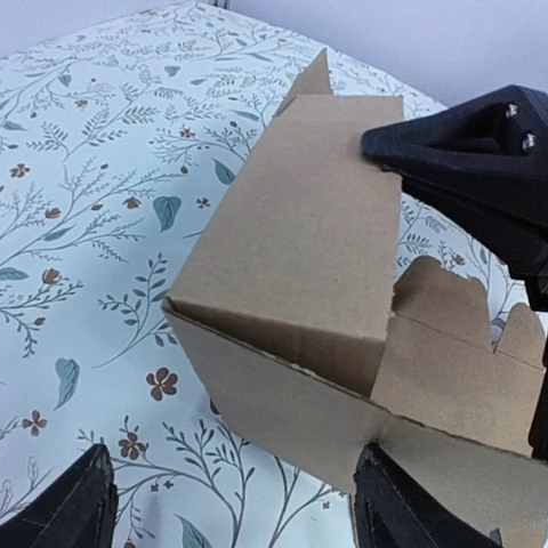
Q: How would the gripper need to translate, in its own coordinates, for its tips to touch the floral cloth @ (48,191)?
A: left: 13.5 centimetres, up: 3.0 centimetres, forward: 19.2 centimetres
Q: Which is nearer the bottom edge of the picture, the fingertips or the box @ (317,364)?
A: the fingertips
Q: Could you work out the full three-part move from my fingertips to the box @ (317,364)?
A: right: 2.1 centimetres, up: 2.3 centimetres, forward: 1.6 centimetres
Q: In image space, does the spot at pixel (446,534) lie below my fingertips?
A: yes
